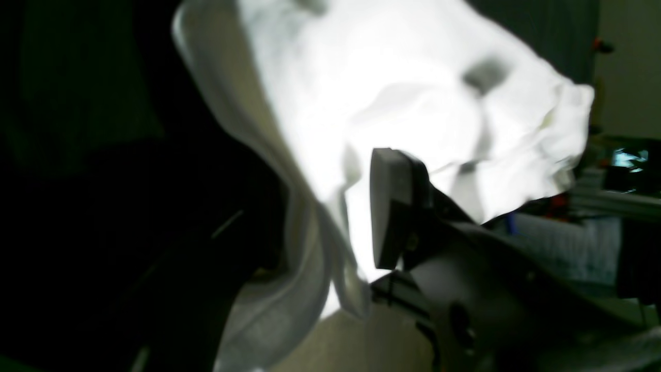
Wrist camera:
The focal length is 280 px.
- shallower of the spot at <552, 64> and the spot at <49, 35>: The spot at <49, 35>
- the spot at <552, 64> ↔ the spot at <449, 272> distance: 52 centimetres
- nearer the camera, the spot at <159, 124> or the spot at <494, 329>: The spot at <494, 329>
- distance from the spot at <159, 124> to the spot at <433, 264>: 10 centimetres
- depth at the spot at <433, 264>: 8 centimetres
